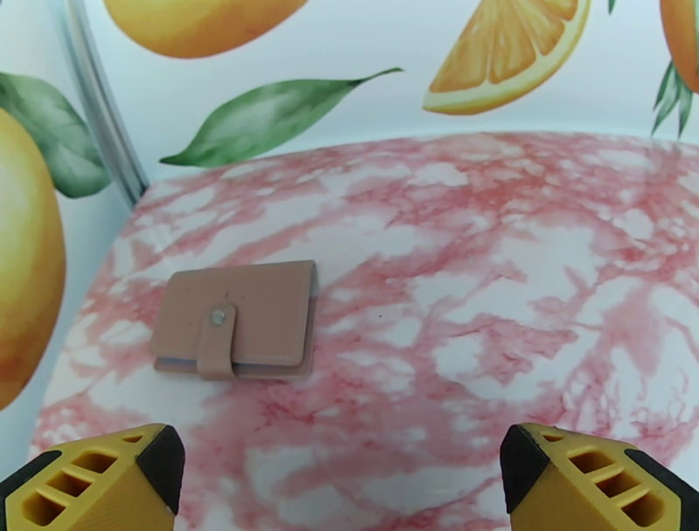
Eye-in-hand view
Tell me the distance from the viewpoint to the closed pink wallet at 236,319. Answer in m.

approx. 0.210m

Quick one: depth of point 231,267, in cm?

approx. 24.3cm

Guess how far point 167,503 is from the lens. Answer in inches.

approx. 3.0in

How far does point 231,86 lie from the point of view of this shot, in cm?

approx. 36.2cm

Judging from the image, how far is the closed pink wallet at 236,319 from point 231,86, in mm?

approx. 284mm

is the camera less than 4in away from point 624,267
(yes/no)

no

